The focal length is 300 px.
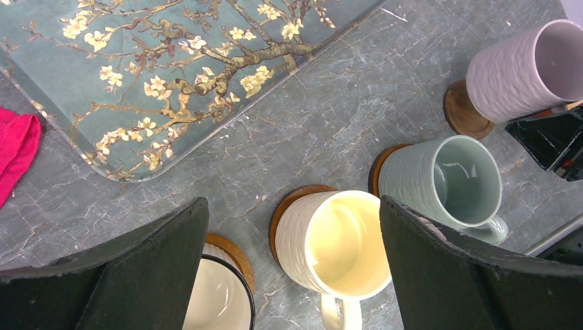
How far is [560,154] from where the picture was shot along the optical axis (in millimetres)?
305

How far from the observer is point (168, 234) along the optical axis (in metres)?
0.10

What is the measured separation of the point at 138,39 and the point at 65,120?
0.11 metres

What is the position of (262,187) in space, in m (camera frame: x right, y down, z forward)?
(-0.037, 0.024, 0.329)

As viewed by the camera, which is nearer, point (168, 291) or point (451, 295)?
point (451, 295)

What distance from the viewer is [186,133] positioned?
1.021 ft

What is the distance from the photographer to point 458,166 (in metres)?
0.33

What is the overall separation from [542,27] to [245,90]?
0.32 metres

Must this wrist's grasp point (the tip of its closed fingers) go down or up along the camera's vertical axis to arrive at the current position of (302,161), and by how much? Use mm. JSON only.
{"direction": "up", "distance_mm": 24}

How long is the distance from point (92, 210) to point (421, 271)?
0.974 feet

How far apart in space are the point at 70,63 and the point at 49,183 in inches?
4.62

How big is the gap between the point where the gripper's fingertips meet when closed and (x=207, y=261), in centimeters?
9.7

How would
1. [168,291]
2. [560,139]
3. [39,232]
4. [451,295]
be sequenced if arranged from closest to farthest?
[451,295], [168,291], [39,232], [560,139]

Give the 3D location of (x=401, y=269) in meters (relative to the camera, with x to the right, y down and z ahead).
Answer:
(0.042, 0.042, 0.118)

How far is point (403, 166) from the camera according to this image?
1.046ft

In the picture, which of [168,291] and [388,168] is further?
[388,168]

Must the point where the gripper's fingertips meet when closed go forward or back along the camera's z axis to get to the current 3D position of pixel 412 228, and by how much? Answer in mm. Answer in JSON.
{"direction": "back", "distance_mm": 42}

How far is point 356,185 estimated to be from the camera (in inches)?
14.25

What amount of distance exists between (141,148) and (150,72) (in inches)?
3.15

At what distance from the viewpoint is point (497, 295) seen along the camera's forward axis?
0.06m

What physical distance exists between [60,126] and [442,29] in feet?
1.63

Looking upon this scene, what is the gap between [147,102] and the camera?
303 millimetres

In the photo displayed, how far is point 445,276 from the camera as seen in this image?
84 millimetres

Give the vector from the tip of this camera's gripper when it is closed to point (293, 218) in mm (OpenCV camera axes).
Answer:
(-1, 31, 131)

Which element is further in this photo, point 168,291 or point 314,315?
point 314,315

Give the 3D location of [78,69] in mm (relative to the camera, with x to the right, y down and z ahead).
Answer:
(-214, -94, 289)

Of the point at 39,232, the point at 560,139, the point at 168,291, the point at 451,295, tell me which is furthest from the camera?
the point at 560,139
